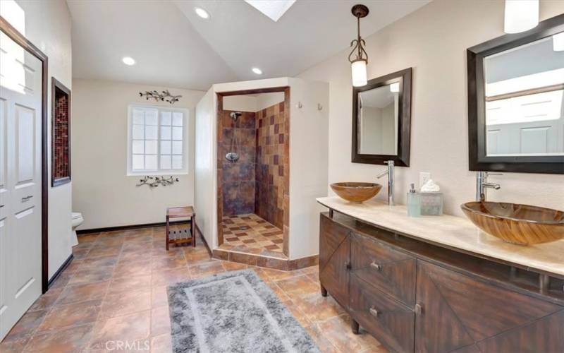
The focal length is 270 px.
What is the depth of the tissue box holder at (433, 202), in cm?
176.8
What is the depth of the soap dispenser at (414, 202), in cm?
176.3
